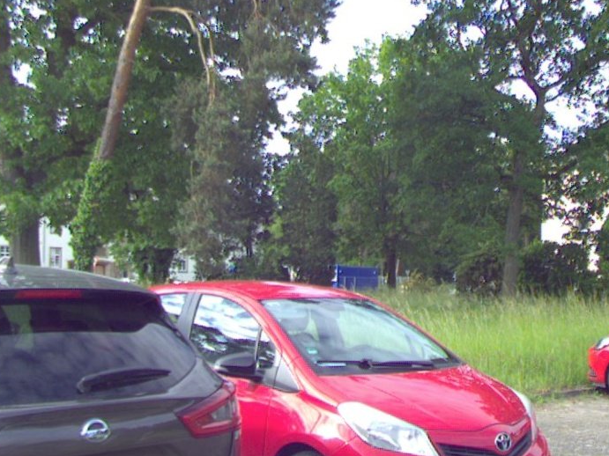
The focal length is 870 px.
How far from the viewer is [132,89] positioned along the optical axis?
29.6 m

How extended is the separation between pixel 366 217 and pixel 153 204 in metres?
33.6

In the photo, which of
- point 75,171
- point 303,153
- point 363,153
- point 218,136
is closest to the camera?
point 218,136

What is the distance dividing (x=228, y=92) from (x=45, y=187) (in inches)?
337

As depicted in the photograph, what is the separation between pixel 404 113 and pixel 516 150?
252 inches

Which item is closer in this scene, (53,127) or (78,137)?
(53,127)

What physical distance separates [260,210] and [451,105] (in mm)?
27688

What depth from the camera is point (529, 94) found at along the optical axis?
33.9 m

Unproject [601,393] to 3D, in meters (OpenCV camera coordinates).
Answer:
(4.08, 2.19, 11.96)

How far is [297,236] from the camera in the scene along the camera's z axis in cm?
5834

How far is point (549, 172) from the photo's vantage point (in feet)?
118

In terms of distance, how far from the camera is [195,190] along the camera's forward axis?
84.8 ft

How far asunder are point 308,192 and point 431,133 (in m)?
17.3

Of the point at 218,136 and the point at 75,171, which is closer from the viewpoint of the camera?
the point at 218,136

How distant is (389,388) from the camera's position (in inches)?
193

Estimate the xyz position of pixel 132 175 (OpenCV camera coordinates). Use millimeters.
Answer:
(-5745, -1663, 29331)

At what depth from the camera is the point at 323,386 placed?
4908 millimetres

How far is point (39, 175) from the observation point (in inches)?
1238

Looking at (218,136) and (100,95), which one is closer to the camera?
(218,136)

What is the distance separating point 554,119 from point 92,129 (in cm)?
1956

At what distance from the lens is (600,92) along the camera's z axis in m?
39.6

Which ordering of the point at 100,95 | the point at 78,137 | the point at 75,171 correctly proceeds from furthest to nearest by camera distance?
the point at 78,137 → the point at 75,171 → the point at 100,95

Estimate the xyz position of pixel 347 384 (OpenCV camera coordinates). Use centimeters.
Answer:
(24, 86, 494)
